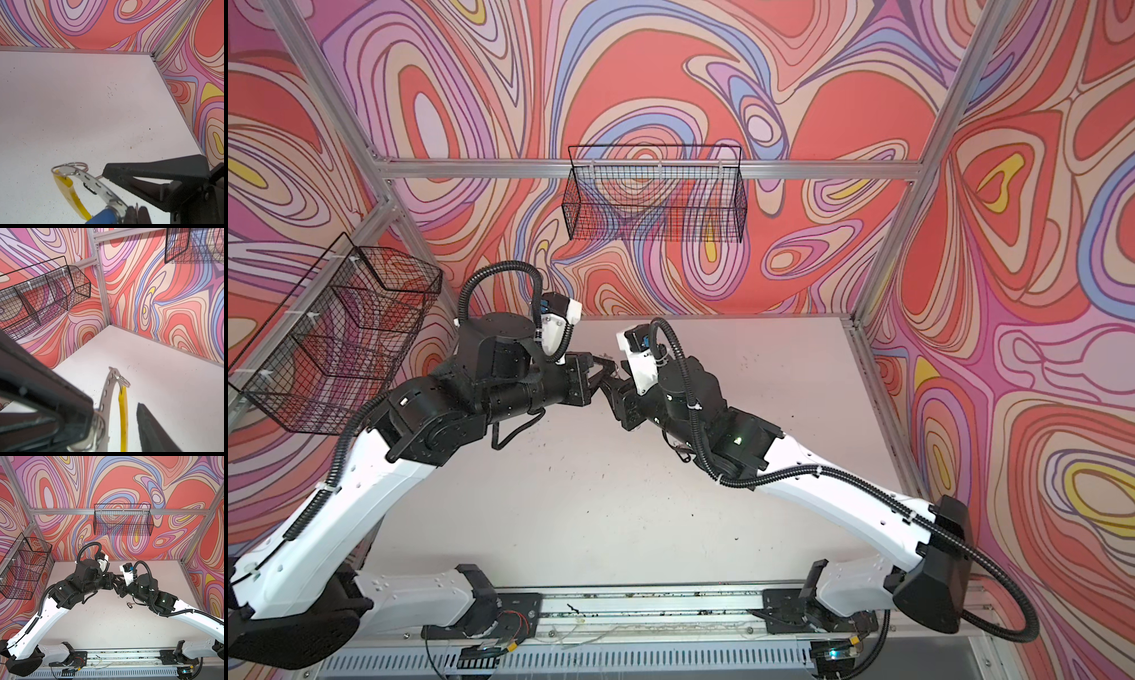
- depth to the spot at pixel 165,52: 87.3 cm
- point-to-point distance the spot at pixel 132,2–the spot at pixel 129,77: 25.3 cm
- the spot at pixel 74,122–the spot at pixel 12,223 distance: 26.2 cm
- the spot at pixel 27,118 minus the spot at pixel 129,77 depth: -22.9 cm
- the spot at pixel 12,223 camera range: 38.5 cm
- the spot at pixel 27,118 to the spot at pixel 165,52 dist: 69.4 cm
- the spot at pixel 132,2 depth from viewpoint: 63.7 cm
